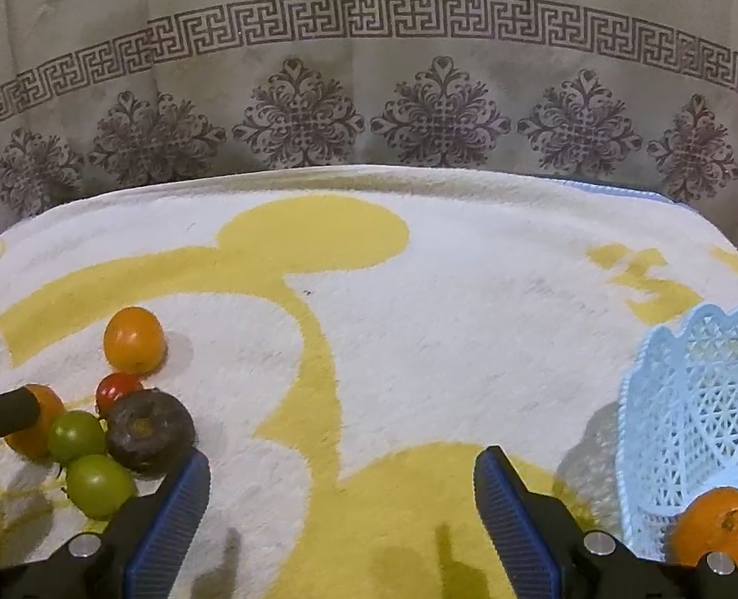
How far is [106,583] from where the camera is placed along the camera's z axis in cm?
5.8

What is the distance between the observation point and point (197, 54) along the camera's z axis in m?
0.39

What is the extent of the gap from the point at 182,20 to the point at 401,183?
0.902 feet

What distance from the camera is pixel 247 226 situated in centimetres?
35.4

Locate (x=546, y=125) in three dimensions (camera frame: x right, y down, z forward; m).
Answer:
(0.194, -0.192, 0.440)

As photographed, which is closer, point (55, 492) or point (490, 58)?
point (55, 492)

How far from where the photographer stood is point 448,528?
0.508ft

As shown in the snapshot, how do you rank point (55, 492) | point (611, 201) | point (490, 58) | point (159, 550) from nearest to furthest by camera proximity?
1. point (159, 550)
2. point (55, 492)
3. point (611, 201)
4. point (490, 58)

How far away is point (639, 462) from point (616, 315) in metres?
0.12

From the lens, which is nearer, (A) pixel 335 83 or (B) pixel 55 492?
(B) pixel 55 492

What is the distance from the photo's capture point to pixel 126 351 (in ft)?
0.71

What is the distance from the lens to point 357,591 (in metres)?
0.14

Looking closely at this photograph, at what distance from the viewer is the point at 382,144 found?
1.523 ft

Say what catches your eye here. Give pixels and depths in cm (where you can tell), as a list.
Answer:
- patterned curtain (344,78): 42.8 cm
- light blue lattice basket (733,371)

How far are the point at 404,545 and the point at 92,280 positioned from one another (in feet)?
0.94

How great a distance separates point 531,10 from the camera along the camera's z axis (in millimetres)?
361

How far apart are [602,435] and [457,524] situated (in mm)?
80

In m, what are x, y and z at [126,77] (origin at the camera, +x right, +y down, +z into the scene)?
(-0.270, -0.263, 0.420)
